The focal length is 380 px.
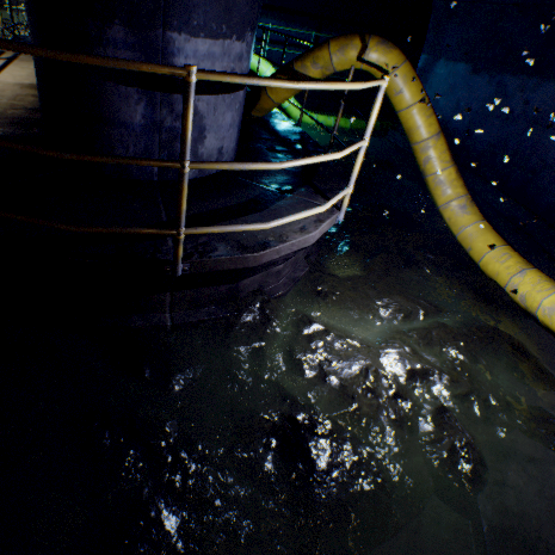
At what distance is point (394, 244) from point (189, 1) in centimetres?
342

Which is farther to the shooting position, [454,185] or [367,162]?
[367,162]

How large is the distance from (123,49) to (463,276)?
4.35m

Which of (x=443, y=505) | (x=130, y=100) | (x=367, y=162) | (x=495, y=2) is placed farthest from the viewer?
(x=367, y=162)

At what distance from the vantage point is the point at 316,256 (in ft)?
14.7

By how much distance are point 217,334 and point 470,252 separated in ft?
11.4

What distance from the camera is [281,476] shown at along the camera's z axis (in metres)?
2.45

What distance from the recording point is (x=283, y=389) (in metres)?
2.98

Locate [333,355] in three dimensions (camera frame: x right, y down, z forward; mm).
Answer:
(438, 617, 3176)

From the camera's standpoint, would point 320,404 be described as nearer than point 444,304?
Yes

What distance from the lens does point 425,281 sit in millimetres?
4654

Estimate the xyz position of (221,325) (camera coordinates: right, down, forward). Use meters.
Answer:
(-0.50, 0.40, 3.30)

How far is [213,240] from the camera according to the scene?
2939 mm

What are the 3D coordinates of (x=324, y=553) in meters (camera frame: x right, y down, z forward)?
(0.25, 1.56, 2.29)

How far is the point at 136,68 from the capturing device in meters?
1.82

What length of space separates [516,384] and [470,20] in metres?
6.55

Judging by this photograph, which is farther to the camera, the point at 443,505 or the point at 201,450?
the point at 443,505

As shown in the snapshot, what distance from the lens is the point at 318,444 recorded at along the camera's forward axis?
2.52 m

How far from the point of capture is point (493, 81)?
660cm

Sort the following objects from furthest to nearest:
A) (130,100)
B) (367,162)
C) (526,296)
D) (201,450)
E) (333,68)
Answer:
(367,162) > (333,68) > (526,296) > (130,100) > (201,450)

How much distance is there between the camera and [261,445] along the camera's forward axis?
256 cm

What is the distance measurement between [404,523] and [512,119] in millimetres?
6323

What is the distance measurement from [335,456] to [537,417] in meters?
1.83
